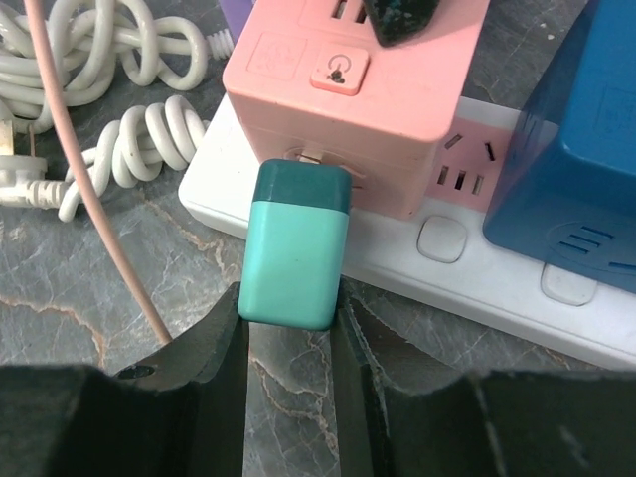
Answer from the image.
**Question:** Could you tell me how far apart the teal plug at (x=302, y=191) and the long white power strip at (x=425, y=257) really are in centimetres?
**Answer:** 5.8 cm

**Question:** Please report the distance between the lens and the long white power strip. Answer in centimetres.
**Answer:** 14.8 cm

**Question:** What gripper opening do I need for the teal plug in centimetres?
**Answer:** 2.6 cm

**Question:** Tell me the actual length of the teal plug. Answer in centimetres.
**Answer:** 4.3 cm

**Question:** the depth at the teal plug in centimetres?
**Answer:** 11.4 cm

